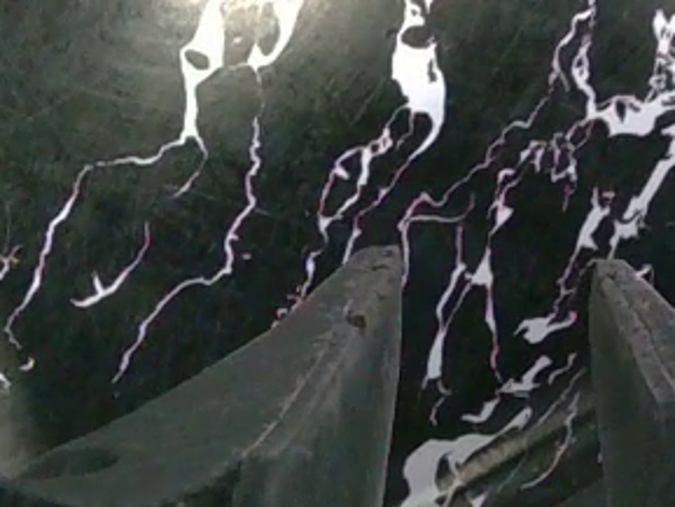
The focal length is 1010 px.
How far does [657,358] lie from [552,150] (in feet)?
0.742

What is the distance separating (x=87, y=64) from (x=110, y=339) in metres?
0.075

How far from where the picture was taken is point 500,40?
29.3 cm

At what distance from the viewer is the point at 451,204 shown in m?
0.309

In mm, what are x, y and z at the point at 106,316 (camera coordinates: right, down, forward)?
(-59, 16, 283)

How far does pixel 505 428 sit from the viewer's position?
1.163 ft

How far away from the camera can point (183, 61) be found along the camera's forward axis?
262 millimetres

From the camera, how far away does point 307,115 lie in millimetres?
280

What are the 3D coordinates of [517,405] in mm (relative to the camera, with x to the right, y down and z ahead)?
(63, 52, 352)

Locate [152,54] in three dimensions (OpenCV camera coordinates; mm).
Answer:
(-45, -50, 259)

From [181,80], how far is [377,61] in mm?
54

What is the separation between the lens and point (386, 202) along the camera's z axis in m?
0.300

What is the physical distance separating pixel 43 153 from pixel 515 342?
163mm

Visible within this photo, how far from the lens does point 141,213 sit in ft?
0.901

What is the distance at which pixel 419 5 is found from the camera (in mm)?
279

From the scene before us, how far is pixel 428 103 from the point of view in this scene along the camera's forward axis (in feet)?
0.960
